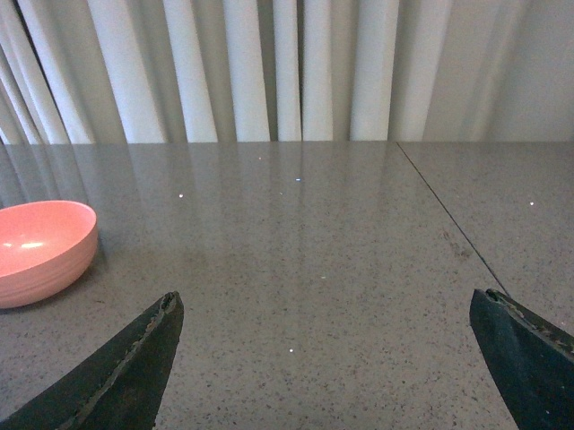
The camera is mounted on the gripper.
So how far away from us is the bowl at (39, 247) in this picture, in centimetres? 37.7cm
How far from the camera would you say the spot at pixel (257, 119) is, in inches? 27.1in
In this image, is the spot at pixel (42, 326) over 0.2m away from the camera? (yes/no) yes
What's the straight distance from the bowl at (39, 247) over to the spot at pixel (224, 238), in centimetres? 19.5cm
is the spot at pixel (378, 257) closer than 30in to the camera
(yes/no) yes
